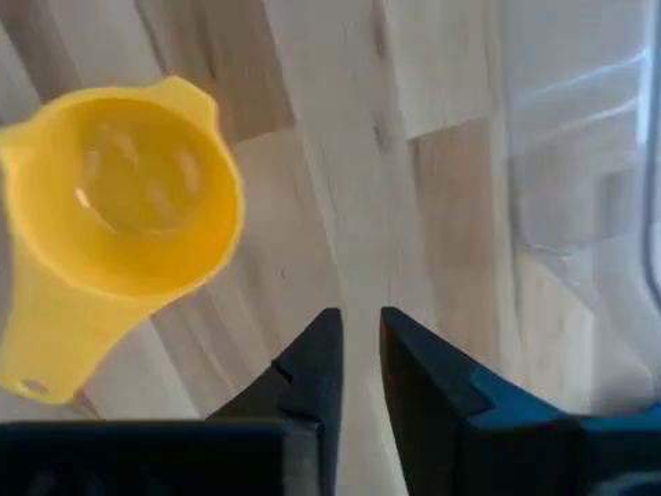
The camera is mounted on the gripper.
Operator: What's the camera's distance to the spot at pixel x=486, y=194? (in inches) Roughly is fine. Write numbers in words.
Robot: eight inches
Operator: Measured from the camera, is the spot at pixel x=439, y=296 farther than the spot at pixel x=256, y=199? (yes/no)
Robot: yes
Operator: Would you say the spot at pixel x=160, y=259 sits under 3 inches away from the camera? (yes/no)
Robot: no
